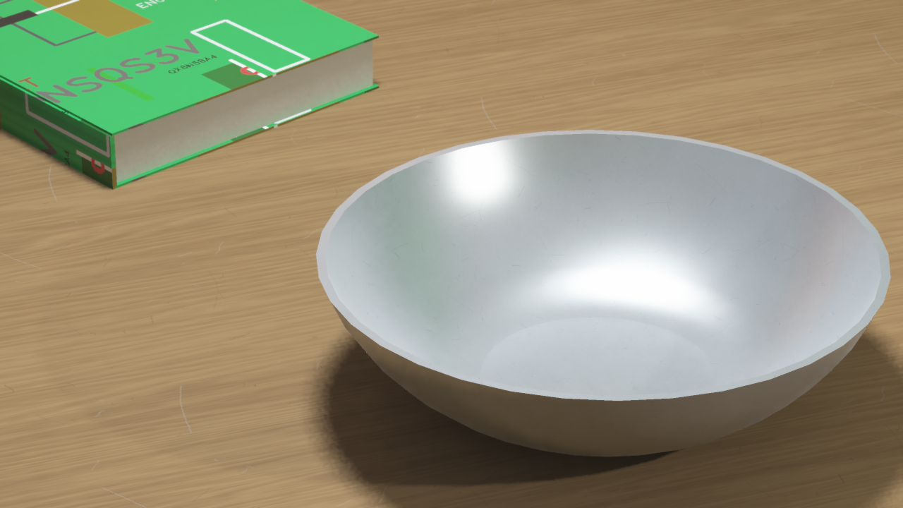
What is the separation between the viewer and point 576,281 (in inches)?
40.84

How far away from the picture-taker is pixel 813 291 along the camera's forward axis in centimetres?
99.9

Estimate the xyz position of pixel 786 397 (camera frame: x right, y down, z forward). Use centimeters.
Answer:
(10.2, 4.4, 92.1)

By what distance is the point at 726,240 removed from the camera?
1.032 meters

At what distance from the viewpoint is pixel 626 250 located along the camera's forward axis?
1.042m

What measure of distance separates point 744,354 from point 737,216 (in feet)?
0.185

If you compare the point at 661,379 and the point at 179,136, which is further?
the point at 179,136

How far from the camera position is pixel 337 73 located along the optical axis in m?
1.180

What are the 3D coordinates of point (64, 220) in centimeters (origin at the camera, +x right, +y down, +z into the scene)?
(-14.0, -1.2, 109.6)

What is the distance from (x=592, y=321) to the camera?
1.023 metres

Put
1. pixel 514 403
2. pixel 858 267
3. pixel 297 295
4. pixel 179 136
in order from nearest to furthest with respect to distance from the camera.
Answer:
pixel 514 403 → pixel 858 267 → pixel 297 295 → pixel 179 136

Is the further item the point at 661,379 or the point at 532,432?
the point at 661,379

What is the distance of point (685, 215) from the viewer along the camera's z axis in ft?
3.415

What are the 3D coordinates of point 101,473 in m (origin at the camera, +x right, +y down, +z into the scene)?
(-0.109, 0.068, 0.945)

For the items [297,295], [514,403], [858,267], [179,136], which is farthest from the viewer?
[179,136]

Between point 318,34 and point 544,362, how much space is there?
239mm

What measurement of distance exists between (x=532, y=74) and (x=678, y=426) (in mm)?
328

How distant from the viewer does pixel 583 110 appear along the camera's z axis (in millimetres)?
1179

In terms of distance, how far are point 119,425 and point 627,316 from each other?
0.178 metres

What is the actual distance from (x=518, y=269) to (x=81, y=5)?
0.869 feet

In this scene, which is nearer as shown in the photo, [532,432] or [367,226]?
[532,432]

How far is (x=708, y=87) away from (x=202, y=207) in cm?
21.9

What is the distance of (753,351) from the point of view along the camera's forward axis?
0.999 m
